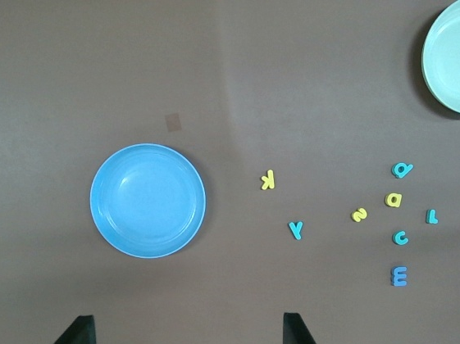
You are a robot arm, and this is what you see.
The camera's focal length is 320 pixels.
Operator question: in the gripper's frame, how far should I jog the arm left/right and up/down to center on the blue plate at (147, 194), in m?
left by 0.103 metres, up by 0.037 metres
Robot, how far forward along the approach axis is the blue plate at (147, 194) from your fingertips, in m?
0.402 metres
